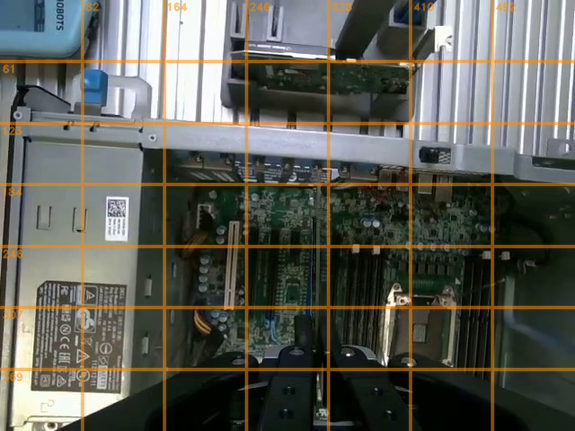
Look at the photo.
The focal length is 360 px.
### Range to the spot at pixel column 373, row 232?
About 363 millimetres.

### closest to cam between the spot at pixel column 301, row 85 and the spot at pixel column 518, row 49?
The spot at pixel column 301, row 85.

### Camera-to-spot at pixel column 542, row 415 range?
About 75 millimetres.

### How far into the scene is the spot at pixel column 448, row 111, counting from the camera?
About 390 millimetres.

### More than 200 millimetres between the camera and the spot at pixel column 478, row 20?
Yes.

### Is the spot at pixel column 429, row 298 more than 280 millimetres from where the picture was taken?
Yes.

